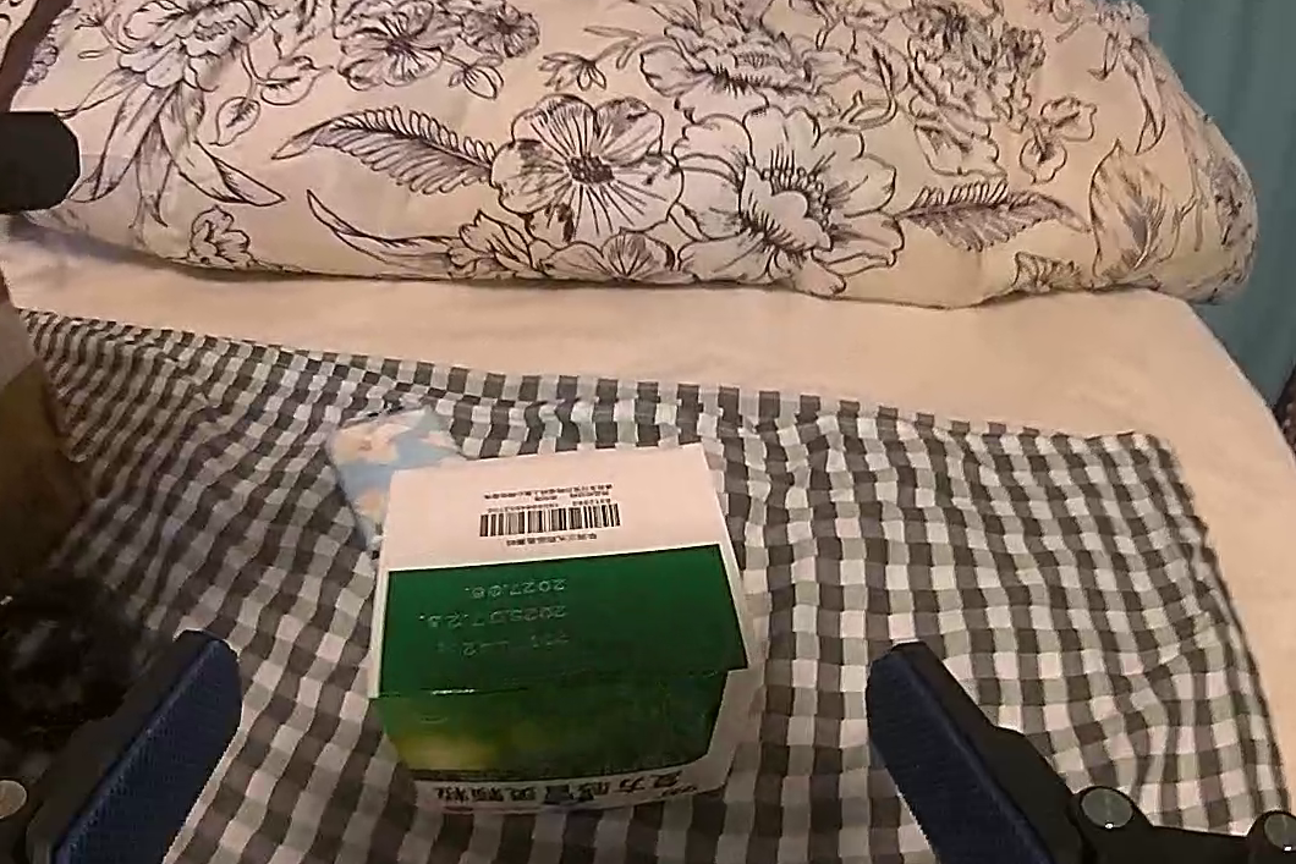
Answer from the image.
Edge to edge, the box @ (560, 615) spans 89 millimetres.
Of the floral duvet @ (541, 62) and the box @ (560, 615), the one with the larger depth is the floral duvet.
